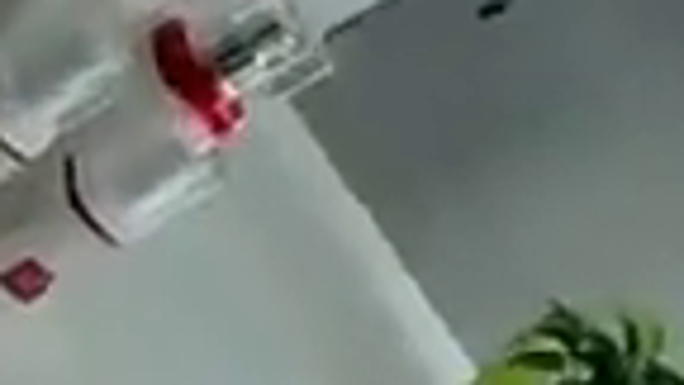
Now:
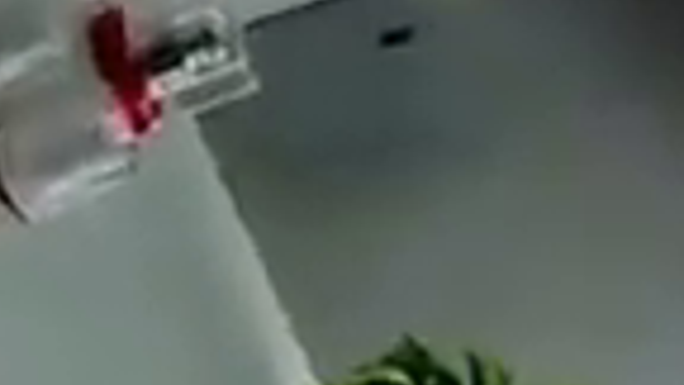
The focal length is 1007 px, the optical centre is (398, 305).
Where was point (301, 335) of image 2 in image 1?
[448, 319]
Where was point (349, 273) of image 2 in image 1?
[484, 250]
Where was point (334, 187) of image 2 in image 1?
[459, 168]
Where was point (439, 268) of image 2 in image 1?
[576, 230]
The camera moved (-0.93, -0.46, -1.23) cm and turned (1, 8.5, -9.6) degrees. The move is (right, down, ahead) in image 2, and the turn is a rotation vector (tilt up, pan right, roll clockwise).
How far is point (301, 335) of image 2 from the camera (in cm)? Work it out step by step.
In image 1: (448, 319)
Lens distortion: small
Without the rotation = (448, 319) rotated by (-1, -8.5, 9.6) degrees = (294, 332)
Disparity in x = 294 - 301 = -7 px, too small to triangulate
Estimated depth ≈ 305.6 cm
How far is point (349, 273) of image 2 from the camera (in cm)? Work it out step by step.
In image 1: (484, 250)
Lens distortion: small
Without the rotation = (484, 250) rotated by (-1, -8.5, 9.6) degrees = (341, 270)
Disparity in x = 341 - 349 = -8 px, too small to triangulate
Estimated depth ≈ 314.8 cm
